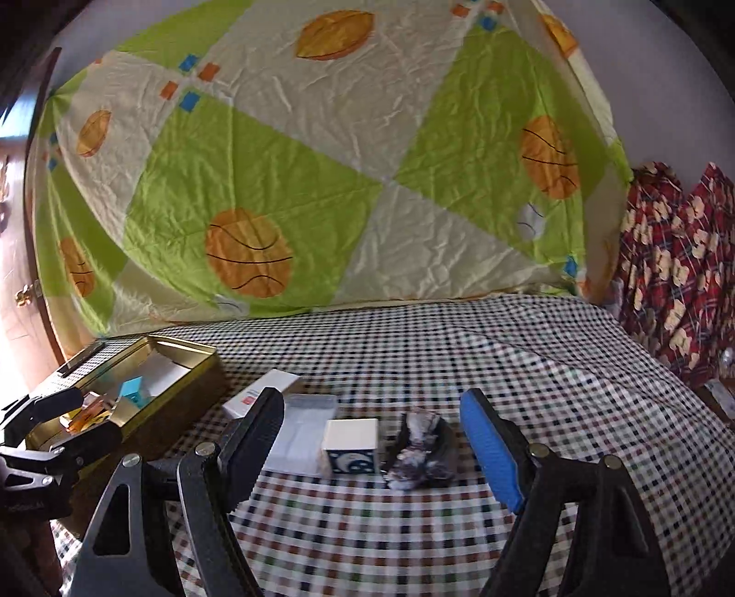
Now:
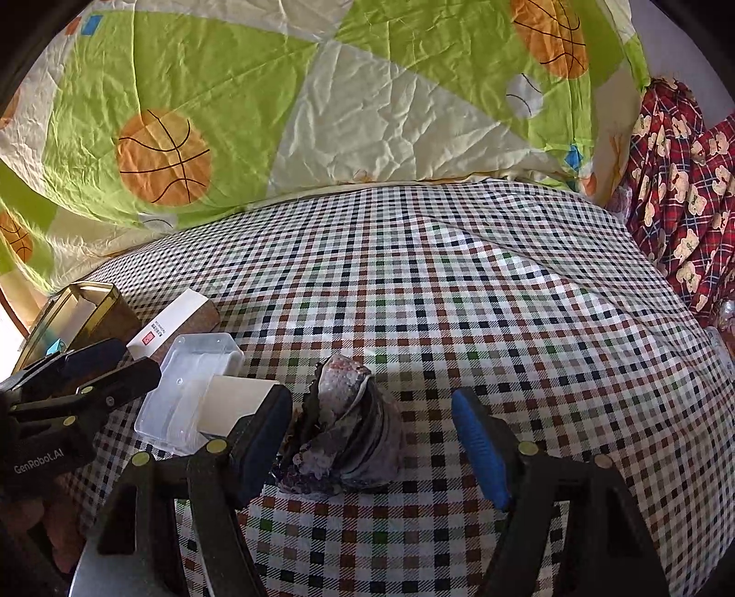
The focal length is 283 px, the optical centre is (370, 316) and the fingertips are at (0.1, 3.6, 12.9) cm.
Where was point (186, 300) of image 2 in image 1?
[279, 375]
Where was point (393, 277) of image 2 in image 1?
[440, 369]
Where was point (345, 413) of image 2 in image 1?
[428, 433]
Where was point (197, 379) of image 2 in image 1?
[309, 423]
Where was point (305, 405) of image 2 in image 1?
[400, 431]
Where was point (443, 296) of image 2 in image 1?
[474, 380]
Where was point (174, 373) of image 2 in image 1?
[287, 420]
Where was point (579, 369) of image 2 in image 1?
[567, 415]
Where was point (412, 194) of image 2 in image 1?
[447, 309]
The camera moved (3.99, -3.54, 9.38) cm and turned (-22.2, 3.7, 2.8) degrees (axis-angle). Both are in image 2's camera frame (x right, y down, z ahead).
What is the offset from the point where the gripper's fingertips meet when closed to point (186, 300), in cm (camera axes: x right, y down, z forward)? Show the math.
In image 1: (279, 375)
Lens distortion: too large to triangulate
Estimated depth ≈ 18.9 cm
Right of the camera ≈ -14.6 cm
Down from the camera ≈ -1.2 cm
From the fingertips = (right, down, depth) - fingertips = (-14.6, -1.2, 18.9) - (0.1, 3.6, 12.9) = (-14.7, -4.8, 6.0) cm
Between the fingers? no
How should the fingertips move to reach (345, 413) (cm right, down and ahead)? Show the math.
In image 1: (428, 433)
Lens distortion: too large to triangulate
Estimated depth ≈ 11.0 cm
Right of the camera ≈ -1.0 cm
Down from the camera ≈ 4.0 cm
From the fingertips = (right, down, depth) - fingertips = (-1.0, 4.0, 11.0) - (0.1, 3.6, 12.9) = (-1.1, 0.4, -1.9) cm
Between the fingers? yes
